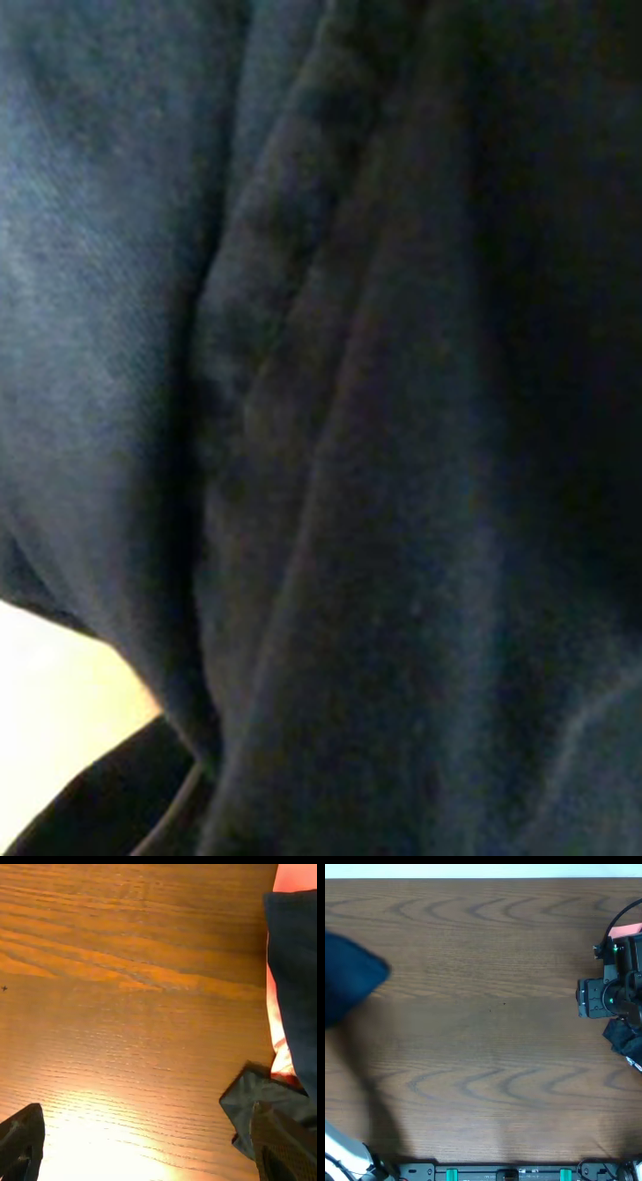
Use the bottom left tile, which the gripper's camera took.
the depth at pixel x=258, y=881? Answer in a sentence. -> I'd say 11.3 inches.
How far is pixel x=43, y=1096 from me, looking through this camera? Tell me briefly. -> About 11.1 inches from the camera.
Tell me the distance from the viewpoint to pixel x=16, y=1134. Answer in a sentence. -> I'd say 3.0 inches.
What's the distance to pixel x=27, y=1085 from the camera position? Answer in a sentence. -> I'd estimate 11.1 inches.
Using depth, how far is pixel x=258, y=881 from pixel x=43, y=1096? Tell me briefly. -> Around 12.0 inches.
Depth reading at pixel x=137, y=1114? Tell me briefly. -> 10.9 inches from the camera.
